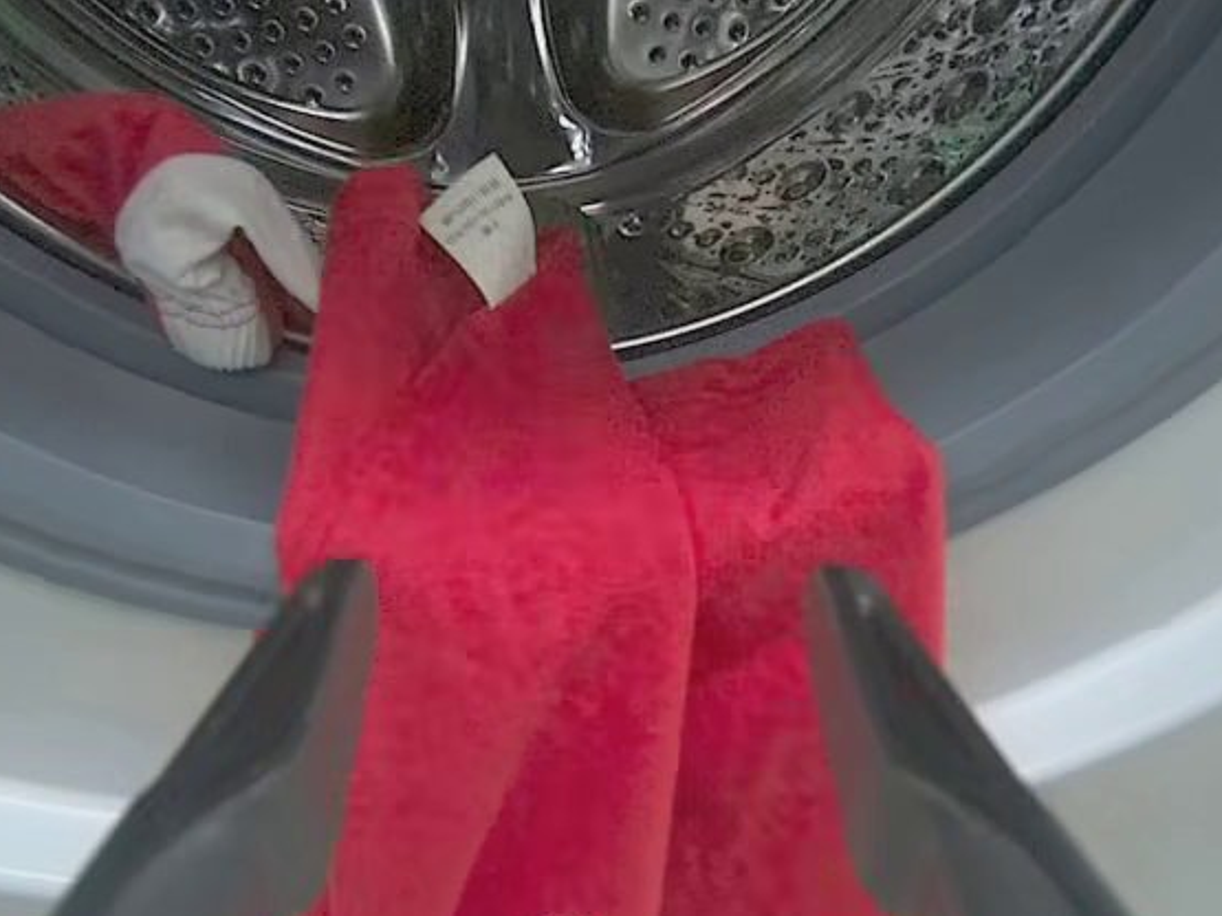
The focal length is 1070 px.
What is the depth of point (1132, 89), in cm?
20.0
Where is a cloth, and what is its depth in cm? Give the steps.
Location: (104, 164)
Edges: (37, 102), (286, 319)
Size in the image = sqrt((286 - 37)^2 + (319 - 102)^2) = 330 px
True size: about 6.7 cm
Distance from the camera = focal length * true size / size in the image = 1070 * 6.7 / 330 = 21.7 cm
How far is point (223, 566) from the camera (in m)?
0.196
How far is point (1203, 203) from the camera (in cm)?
18.3
